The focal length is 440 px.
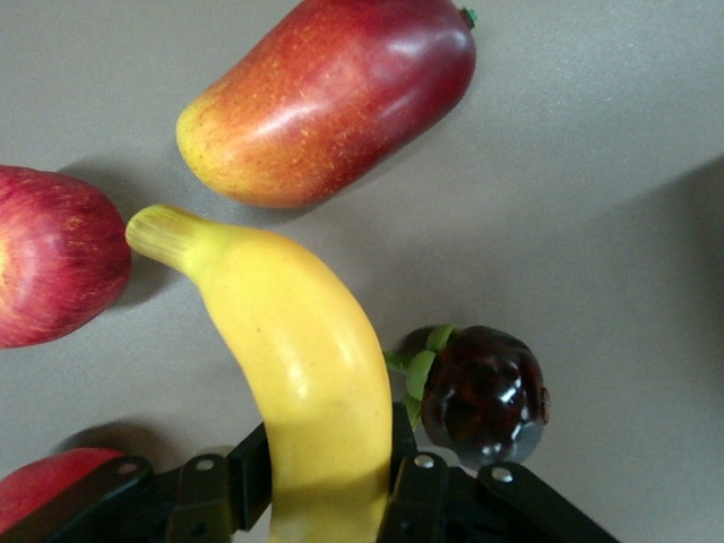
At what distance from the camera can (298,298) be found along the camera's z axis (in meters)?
0.12

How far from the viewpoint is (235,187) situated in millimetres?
168

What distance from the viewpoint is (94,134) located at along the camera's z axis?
201mm

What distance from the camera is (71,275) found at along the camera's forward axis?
0.15 m

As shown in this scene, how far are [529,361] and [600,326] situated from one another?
0.215 feet

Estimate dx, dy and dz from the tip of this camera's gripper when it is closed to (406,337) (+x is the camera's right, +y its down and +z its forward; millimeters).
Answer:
(31, -31, 58)

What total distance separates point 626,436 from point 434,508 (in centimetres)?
19.8

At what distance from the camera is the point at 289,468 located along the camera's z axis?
12.3cm

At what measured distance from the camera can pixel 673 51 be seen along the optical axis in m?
0.21

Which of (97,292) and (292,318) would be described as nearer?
(292,318)

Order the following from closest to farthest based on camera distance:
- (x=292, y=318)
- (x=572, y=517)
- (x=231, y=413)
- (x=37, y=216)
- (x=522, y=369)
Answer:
1. (x=572, y=517)
2. (x=292, y=318)
3. (x=37, y=216)
4. (x=522, y=369)
5. (x=231, y=413)

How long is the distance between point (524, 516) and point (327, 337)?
0.208 feet

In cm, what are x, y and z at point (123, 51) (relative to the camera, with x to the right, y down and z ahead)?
(-10.9, -10.2, 19.6)

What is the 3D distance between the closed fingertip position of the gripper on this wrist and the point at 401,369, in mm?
56

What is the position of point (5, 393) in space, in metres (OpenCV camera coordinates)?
(-0.181, 0.059, 0.218)

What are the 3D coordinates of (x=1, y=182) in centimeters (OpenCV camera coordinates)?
(-12.4, -3.2, 14.8)

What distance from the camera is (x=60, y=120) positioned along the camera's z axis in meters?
0.20

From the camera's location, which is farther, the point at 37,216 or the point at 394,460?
the point at 37,216

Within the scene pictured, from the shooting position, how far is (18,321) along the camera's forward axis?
150mm

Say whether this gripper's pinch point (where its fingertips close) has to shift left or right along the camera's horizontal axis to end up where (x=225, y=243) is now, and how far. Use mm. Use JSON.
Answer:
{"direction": "left", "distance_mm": 32}

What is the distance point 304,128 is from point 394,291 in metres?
0.10

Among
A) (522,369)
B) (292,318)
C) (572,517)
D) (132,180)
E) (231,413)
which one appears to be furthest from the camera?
(231,413)

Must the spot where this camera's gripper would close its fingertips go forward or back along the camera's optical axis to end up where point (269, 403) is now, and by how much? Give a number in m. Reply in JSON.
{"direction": "back", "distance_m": 0.041}

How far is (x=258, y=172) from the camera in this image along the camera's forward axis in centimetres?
16.1

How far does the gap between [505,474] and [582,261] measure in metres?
0.15

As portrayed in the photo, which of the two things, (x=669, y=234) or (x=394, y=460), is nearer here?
(x=394, y=460)

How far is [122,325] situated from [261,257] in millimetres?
130
